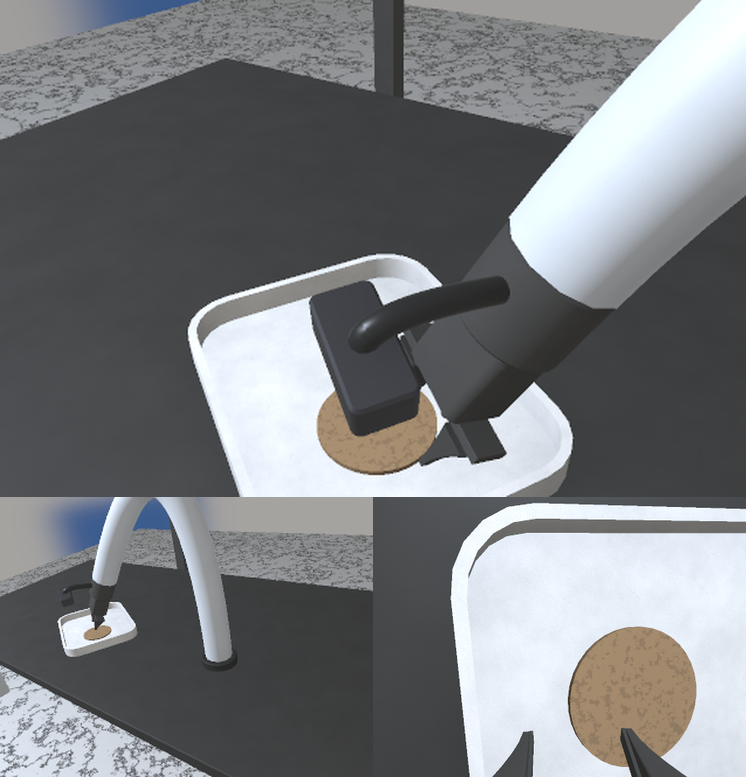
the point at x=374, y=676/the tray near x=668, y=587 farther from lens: the tray near x=668, y=587
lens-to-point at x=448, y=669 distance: 15.9 cm
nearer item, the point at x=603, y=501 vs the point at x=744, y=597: the point at x=603, y=501
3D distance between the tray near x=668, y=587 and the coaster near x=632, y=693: 7.1 cm
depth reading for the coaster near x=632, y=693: 18.7 cm
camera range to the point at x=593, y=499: 18.3 cm
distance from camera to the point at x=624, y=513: 16.1 cm
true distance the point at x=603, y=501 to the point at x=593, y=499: 0.6 cm
